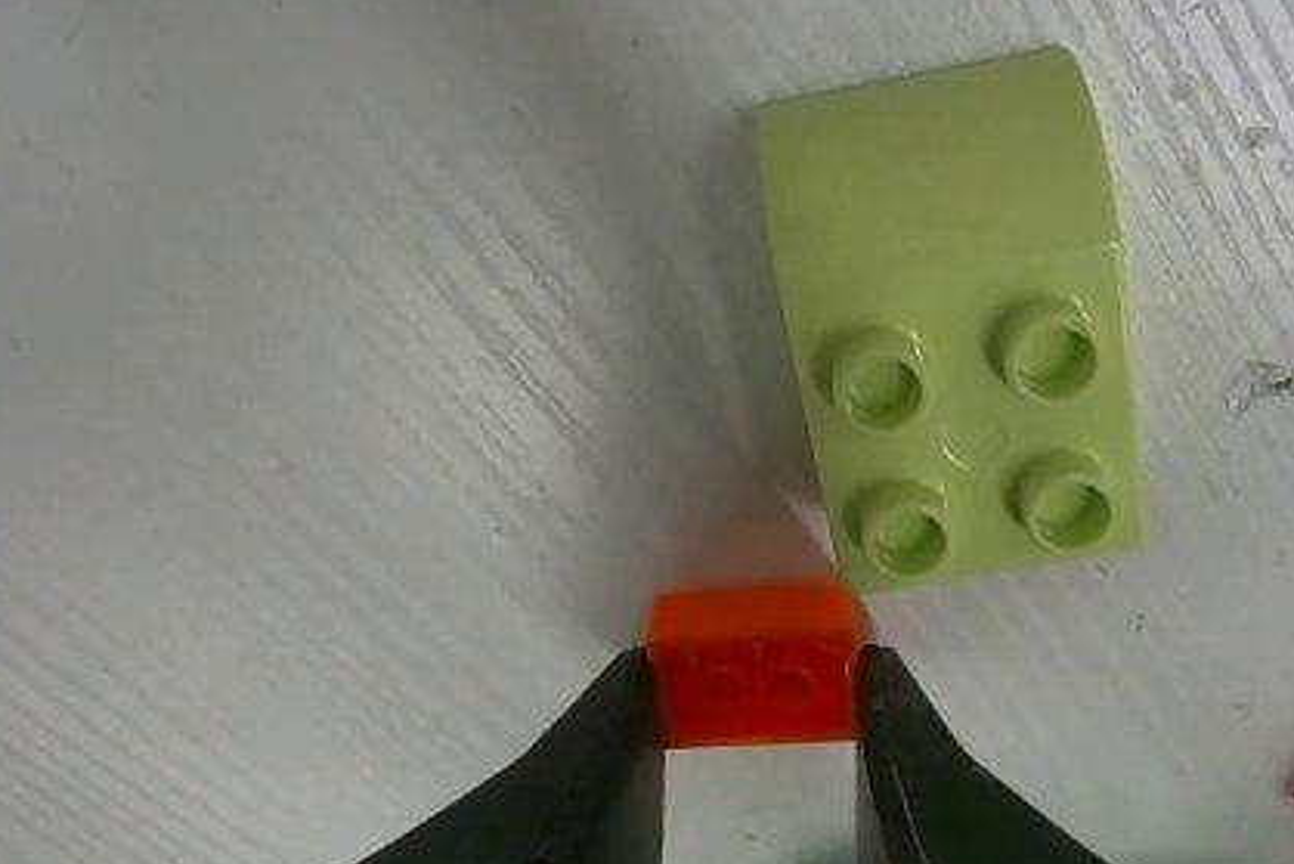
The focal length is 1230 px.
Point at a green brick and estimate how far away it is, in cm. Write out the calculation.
Position in the image: (942, 215)
Endpoints: (917, 76), (1004, 567)
Span in the image = √((1004 − 917)² + (567 − 76)²) = 499 px
Physical span ≈ 4.9 cm
Distance from the camera = focal length × physical span ÷ span in the image = 1230 × 4.9 ÷ 499 = 12.1 cm
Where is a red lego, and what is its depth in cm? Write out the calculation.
Position in the image: (756, 661)
Endpoints: (753, 586), (760, 741)
Span in the image = √((760 − 753)² + (741 − 586)²) = 155 px
Physical span ≈ 1.8 cm
Distance from the camera = focal length × physical span ÷ span in the image = 1230 × 1.8 ÷ 155 = 14.3 cm
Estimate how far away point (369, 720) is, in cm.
15.7
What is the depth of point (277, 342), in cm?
13.3
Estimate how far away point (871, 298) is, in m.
0.112
